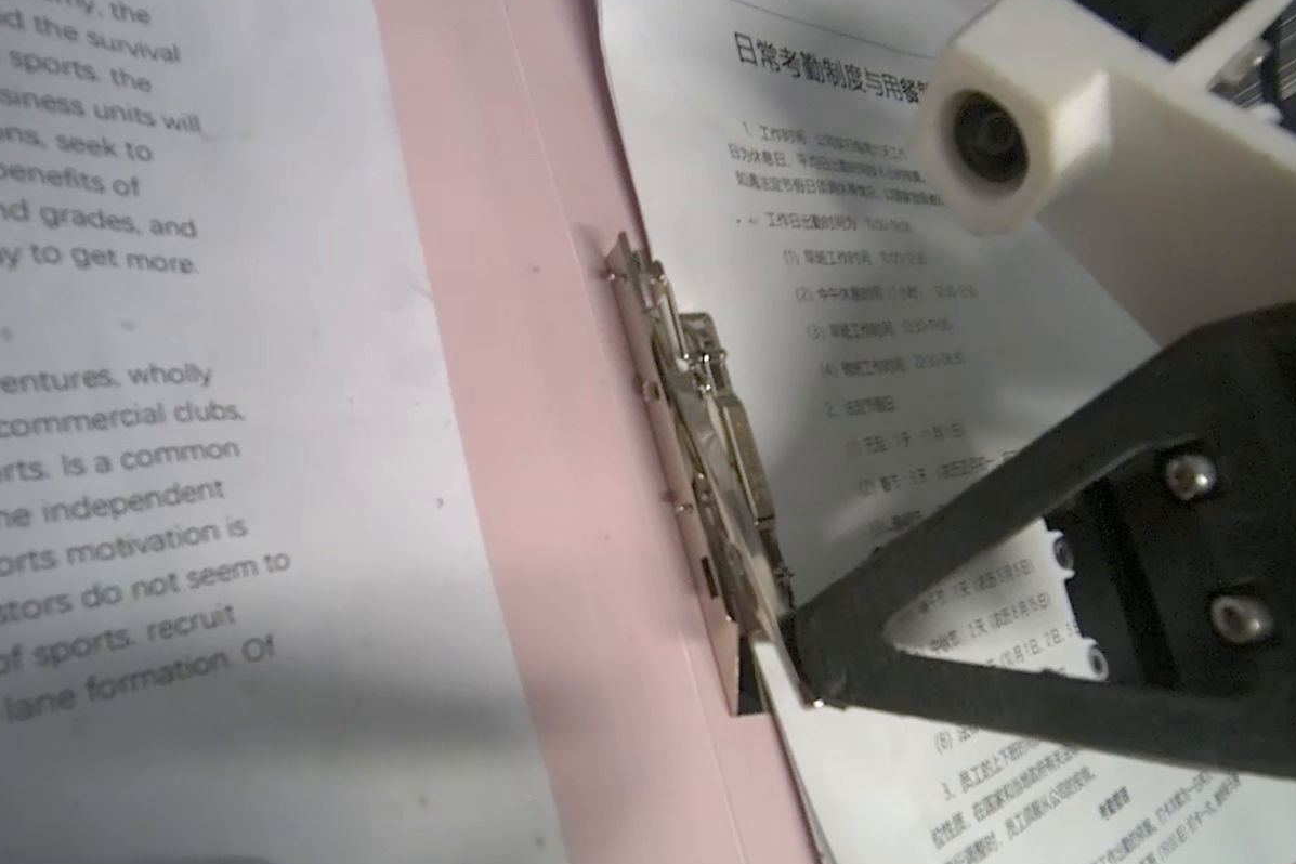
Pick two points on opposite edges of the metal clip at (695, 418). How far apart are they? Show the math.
Actual size ≈ 7.9 cm
Edges: (646, 254), (762, 639)
Size in pixels = √((762 - 646)² + (639 - 254)²) = 402 px
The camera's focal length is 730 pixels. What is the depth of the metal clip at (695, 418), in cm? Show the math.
Distance from the camera = focal length × actual size / size in pixels = 730 × 7.9 / 402 = 14.3 cm
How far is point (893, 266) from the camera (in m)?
0.217
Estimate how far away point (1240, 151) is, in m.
0.124
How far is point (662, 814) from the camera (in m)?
0.130
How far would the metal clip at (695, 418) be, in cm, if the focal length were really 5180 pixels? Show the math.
Distance from the camera = focal length × actual size / size in pixels = 5180 × 7.9 / 402 = 101.8 cm
